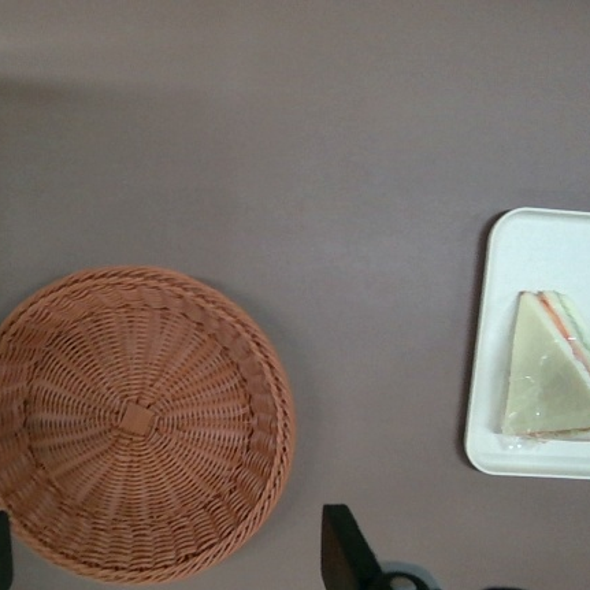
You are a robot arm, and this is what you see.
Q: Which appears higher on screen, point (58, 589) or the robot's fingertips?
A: In the shot, the robot's fingertips appear higher than point (58, 589).
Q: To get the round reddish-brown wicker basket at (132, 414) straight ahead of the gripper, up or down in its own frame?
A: In the tool frame, the vertical direction toward the round reddish-brown wicker basket at (132, 414) is down.
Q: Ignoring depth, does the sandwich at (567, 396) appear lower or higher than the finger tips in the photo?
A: In the photo, the sandwich at (567, 396) appears higher than the finger tips.
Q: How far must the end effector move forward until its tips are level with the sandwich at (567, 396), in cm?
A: It's 30.4 centimetres.
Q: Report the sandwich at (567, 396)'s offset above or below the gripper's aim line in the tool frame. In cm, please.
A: For the arm to point straight at the sandwich at (567, 396), its up/down shift in the end effector's frame is 5.4 centimetres down.
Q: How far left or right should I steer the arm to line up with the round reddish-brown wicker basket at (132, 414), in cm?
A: 9.0 centimetres to the left.
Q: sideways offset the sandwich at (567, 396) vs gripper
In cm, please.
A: For the sandwich at (567, 396): 30.7 centimetres to the right.
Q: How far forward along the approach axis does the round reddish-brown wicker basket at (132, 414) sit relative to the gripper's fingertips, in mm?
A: About 340 millimetres along the axis.
